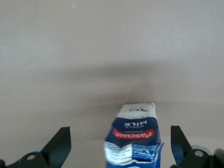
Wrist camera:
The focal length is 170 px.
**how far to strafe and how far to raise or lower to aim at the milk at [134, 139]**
right 1.4 centimeters / down 3.6 centimeters

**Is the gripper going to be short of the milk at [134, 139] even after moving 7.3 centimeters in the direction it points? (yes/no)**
no

